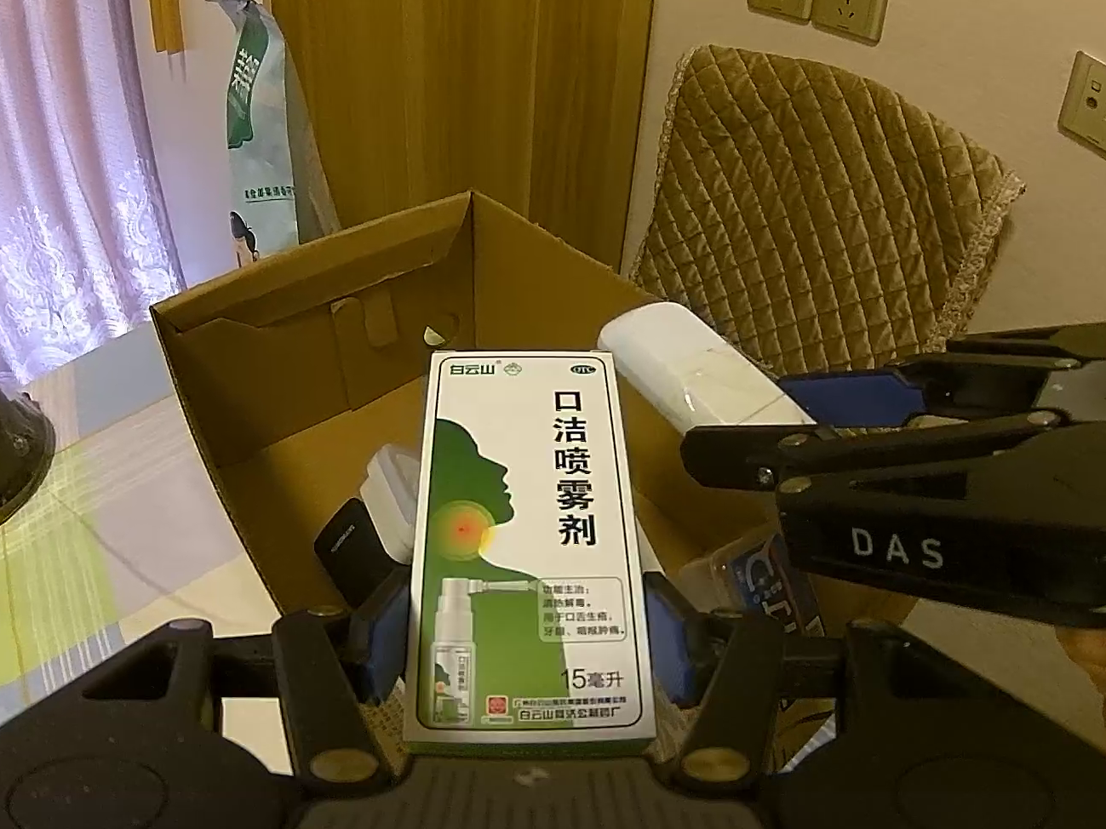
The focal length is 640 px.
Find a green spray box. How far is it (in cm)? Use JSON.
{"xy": [529, 640], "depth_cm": 13.1}
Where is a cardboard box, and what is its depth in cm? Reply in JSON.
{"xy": [297, 360], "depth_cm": 36.0}
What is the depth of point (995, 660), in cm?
67.9
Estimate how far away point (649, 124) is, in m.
0.78
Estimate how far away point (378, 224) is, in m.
0.34
